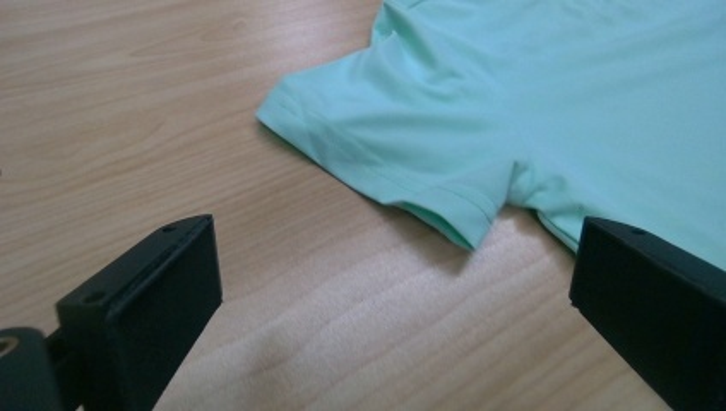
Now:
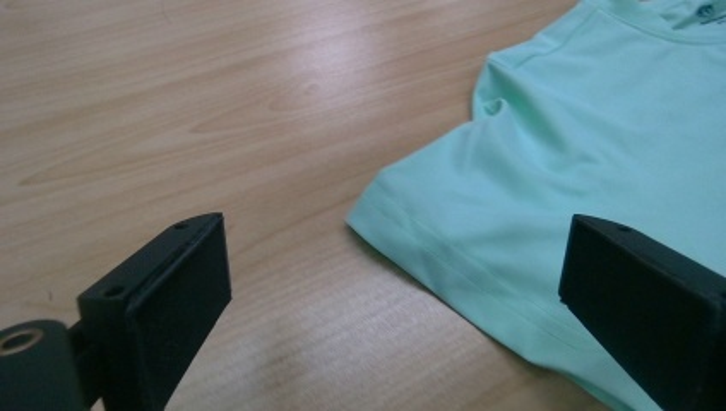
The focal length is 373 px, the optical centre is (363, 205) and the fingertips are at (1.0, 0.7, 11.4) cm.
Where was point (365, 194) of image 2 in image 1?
[270, 93]
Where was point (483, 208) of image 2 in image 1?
[365, 103]
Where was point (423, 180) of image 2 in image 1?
[319, 84]
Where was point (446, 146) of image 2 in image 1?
[343, 64]
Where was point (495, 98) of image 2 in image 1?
[389, 31]
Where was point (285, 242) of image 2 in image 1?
[204, 133]
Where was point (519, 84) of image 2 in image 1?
[406, 18]
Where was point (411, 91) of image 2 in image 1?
[325, 28]
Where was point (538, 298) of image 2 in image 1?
[398, 166]
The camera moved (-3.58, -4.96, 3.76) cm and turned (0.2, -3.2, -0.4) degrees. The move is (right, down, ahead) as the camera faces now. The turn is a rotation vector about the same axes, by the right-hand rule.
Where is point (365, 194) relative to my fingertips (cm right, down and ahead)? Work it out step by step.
In image 1: (270, 93)
Lens distortion: small
Corrected for the turn = (270, 93) rotated by (-0.2, 3.2, 0.4) degrees = (293, 95)
Shift in y = 95 - 194 = -99 px
Pixels from centre = 95 - 205 = -110 px
Depth = (focal length · move down - pixels from centre · move ahead) / shift = (373 · (-4.96) - (-110) · 3.76) / (-99) = (-1850.08 - (-413.6)) / (-99) = -1436.48 / (-99) = 14.5 cm
Right of the camera = (x - centre x) · depth / focal length = (365 - 363) · 14.5 / 373 = 0.1 cm
Down from the camera = (y - centre y) · depth / focal length = (194 - 205) · 14.5 / 373 = -0.4 cm
From the fingertips = (right, down, depth) - fingertips = (0.1, -0.4, 14.5) - (1.0, 0.7, 11.4) = (-0.9, -1.1, 3.1) cm
Would the fingertips close on that exact spot? no
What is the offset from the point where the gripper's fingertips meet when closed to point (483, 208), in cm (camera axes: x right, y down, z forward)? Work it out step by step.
In image 1: (365, 103)
Lens distortion: small
Corrected for the turn = (365, 103) rotated by (-0.2, 3.2, 0.4) degrees = (387, 104)
Shift in y = 104 - 208 = -104 px
Pixels from centre = 104 - 205 = -101 px
Depth = (focal length · move down - pixels from centre · move ahead) / shift = (373 · (-4.96) - (-101) · 3.76) / (-104) = (-1850.08 - (-379.76)) / (-104) = -1470.32 / (-104) = 14.1 cm
Right of the camera = (x - centre x) · depth / focal length = (483 - 363) · 14.1 / 373 = 4.5 cm
Down from the camera = (y - centre y) · depth / focal length = (208 - 205) · 14.1 / 373 = 0.1 cm
From the fingertips = (right, down, depth) - fingertips = (4.5, 0.1, 14.1) - (1.0, 0.7, 11.4) = (3.5, -0.6, 2.7) cm
Would the fingertips close on that exact spot? no
